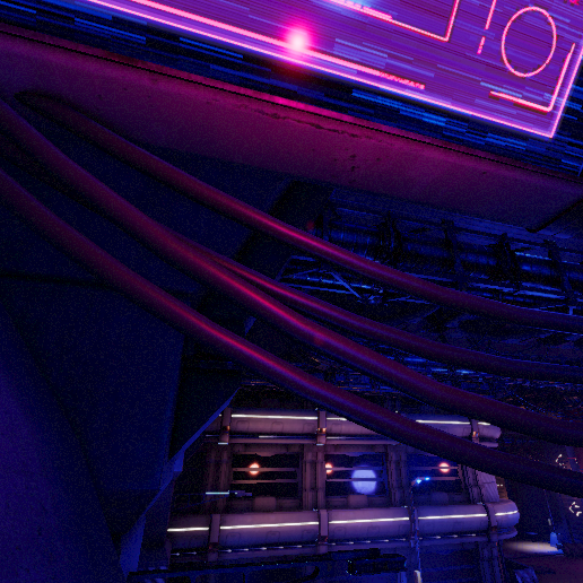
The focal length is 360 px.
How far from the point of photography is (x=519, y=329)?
15.2 m

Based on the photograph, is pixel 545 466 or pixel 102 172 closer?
pixel 545 466

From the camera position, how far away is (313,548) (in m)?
17.7

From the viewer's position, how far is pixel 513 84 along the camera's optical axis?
2.06 metres

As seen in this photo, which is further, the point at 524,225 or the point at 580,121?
the point at 524,225

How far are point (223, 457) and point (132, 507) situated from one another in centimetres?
1688

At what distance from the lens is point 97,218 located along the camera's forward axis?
4.01 m

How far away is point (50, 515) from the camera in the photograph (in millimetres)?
1666

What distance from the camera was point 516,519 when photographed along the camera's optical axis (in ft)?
68.2

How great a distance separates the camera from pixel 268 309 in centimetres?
154

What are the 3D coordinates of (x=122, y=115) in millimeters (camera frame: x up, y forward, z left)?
(942, 1949, 894)

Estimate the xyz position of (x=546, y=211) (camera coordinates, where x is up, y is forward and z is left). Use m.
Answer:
(0.59, 2.53, -1.89)

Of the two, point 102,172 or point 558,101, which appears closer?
point 558,101

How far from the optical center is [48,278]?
12.1 feet

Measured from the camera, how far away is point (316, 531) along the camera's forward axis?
1770 cm

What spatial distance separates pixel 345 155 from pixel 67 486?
7.66 ft

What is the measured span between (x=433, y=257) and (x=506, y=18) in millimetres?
4848

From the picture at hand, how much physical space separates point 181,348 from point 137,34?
105 inches

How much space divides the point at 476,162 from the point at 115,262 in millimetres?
2095

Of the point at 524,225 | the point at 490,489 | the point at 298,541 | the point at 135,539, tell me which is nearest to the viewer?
the point at 524,225

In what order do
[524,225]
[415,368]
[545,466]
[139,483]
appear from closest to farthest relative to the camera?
[545,466] < [524,225] < [139,483] < [415,368]

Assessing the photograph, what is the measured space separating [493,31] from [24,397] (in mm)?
3255

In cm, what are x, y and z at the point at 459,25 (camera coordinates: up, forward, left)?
(150, 191, -95)
